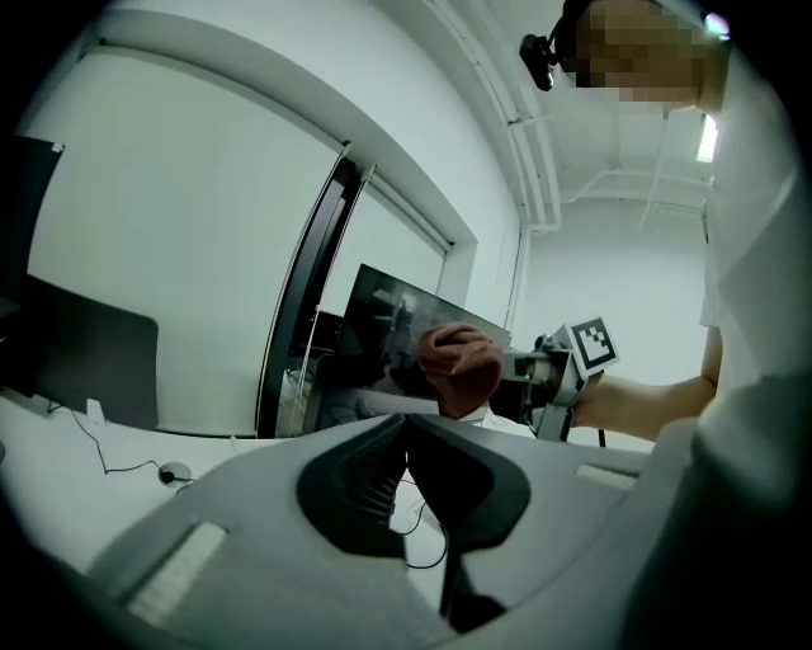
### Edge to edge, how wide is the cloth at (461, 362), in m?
0.093 m.

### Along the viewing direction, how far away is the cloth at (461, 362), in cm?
20.8 cm.

